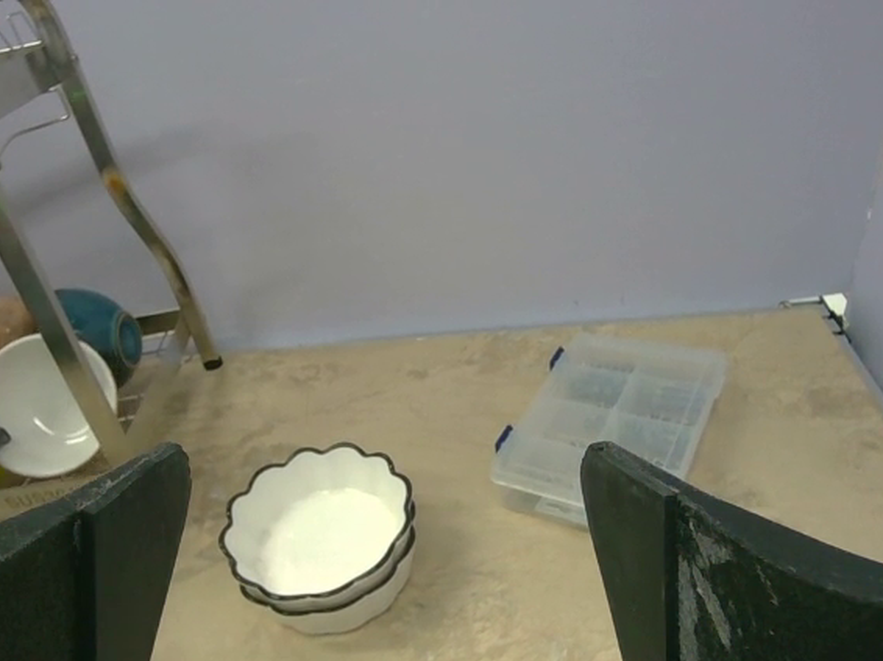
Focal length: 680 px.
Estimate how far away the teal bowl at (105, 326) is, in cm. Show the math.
Real size ≈ 9.5 cm
Edges: (75, 289), (136, 363)
Size in the image = √((136 − 75)² + (363 − 289)²) = 96 px
Depth = focal length × real size / size in the image = 680 × 9.5 / 96 = 67.3 cm
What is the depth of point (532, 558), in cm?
50.0
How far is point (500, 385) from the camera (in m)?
0.675
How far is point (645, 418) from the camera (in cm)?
54.2
